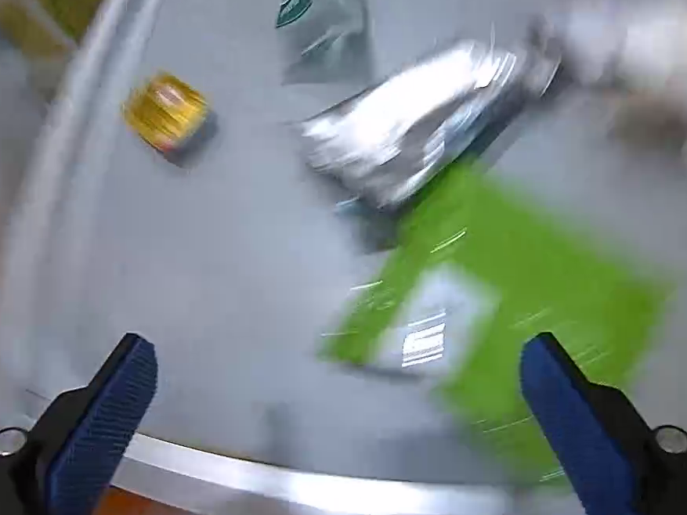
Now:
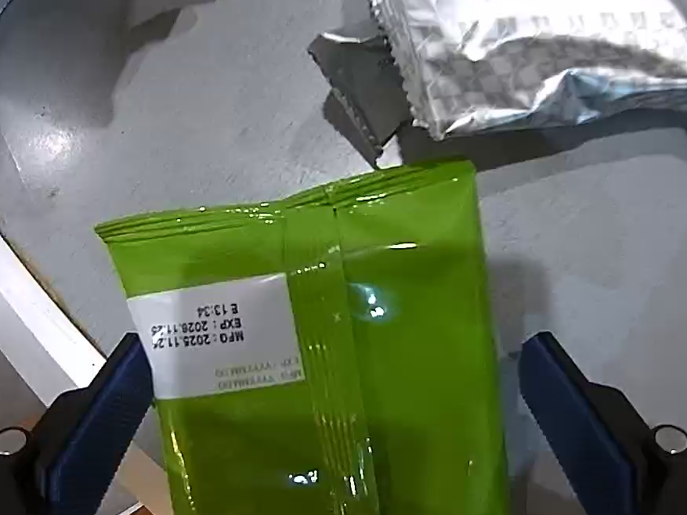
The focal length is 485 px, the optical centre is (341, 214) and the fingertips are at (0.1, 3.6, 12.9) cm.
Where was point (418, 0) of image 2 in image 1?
[341, 149]
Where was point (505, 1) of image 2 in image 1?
[387, 116]
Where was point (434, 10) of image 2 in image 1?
[353, 150]
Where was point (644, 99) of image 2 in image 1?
[489, 112]
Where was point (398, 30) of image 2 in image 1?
[339, 171]
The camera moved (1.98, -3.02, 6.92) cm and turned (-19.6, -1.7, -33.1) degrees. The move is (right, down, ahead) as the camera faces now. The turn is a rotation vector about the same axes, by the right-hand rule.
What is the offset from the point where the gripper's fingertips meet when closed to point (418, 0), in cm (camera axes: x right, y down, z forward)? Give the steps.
Same point in image 1: (341, 149)
Lens distortion: too large to triangulate
Depth by eye ~ 11.1 cm
Right of the camera ~ 1.9 cm
Down from the camera ~ -5.3 cm
From the fingertips = (right, down, depth) - fingertips = (1.9, -5.3, 11.1) - (0.1, 3.6, 12.9) = (1.8, -8.9, -1.8) cm
Would the fingertips close on that exact spot? no
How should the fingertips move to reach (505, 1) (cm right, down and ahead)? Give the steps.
Same point in image 1: (387, 116)
Lens distortion: too large to triangulate
Depth by eye ~ 11.1 cm
Right of the camera ~ 4.2 cm
Down from the camera ~ -5.5 cm
From the fingertips = (right, down, depth) - fingertips = (4.2, -5.5, 11.1) - (0.1, 3.6, 12.9) = (4.1, -9.1, -1.8) cm
Would the fingertips close on that exact spot? no
